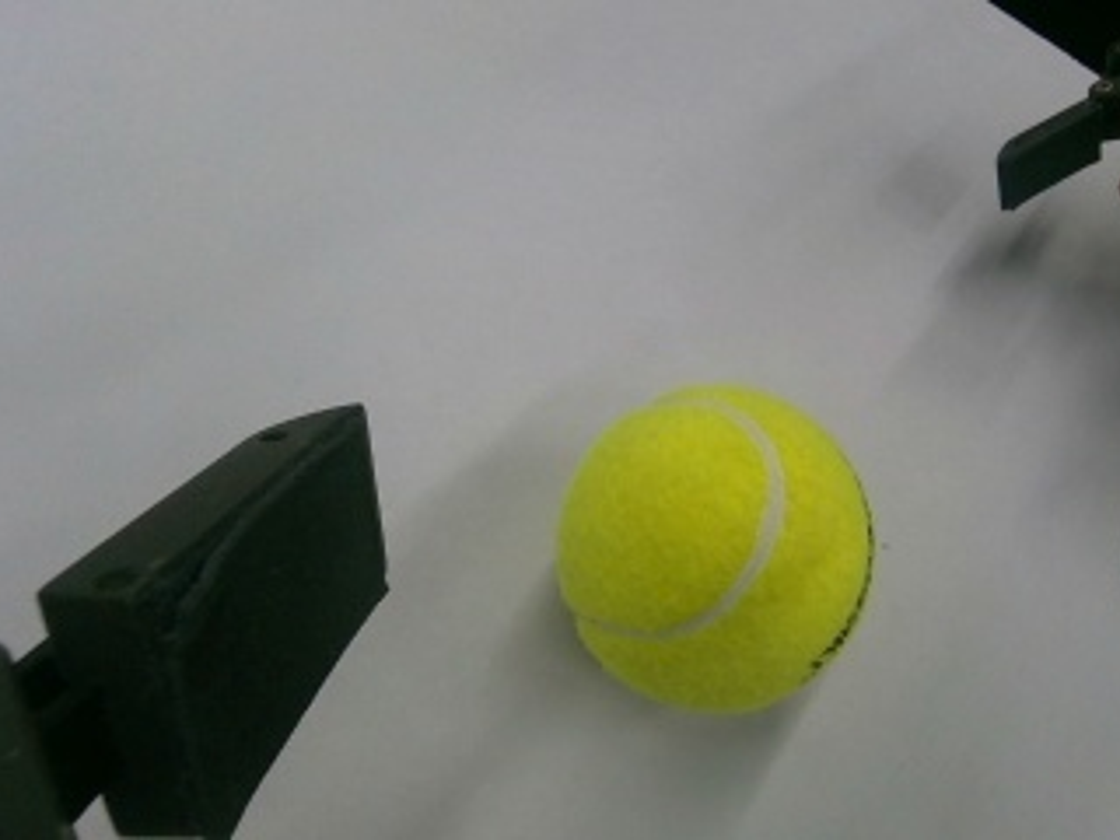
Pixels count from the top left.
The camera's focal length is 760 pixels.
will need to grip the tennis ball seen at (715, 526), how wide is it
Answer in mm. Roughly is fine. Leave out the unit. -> 58
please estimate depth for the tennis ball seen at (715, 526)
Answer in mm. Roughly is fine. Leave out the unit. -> 132
